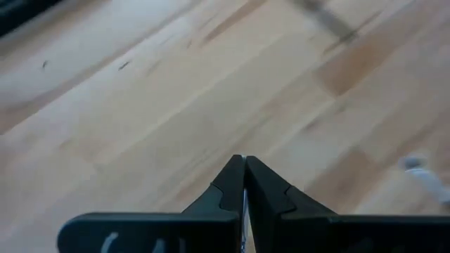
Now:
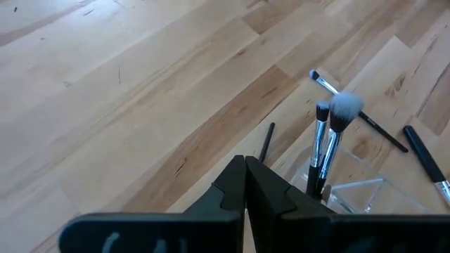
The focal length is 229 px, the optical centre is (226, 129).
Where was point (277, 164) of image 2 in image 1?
out of view
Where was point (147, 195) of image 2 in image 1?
out of view
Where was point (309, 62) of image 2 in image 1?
[402, 140]
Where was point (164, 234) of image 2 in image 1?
on the gripper
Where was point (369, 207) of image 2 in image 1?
out of view
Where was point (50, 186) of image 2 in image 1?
out of view
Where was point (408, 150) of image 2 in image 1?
out of view
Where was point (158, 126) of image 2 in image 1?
hidden
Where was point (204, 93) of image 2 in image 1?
hidden
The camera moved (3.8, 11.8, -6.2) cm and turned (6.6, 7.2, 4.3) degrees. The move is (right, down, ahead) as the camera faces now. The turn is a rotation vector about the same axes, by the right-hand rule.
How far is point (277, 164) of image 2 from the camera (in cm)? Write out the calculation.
In image 1: out of view, so can't triangulate
Depth ≈ 26.0 cm
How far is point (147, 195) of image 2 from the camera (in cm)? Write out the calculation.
In image 1: out of view, so can't triangulate
Depth ≈ 23.0 cm
